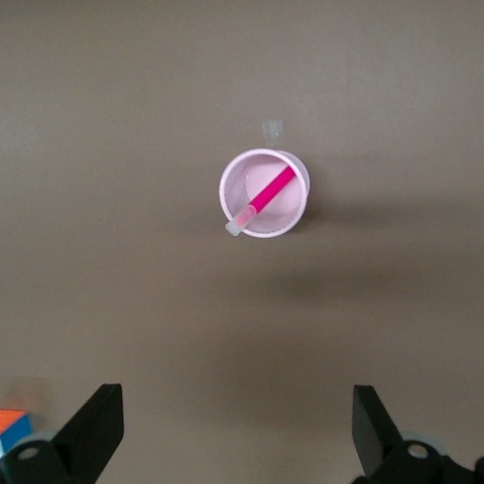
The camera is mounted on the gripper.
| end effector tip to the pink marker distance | 28.1 cm |
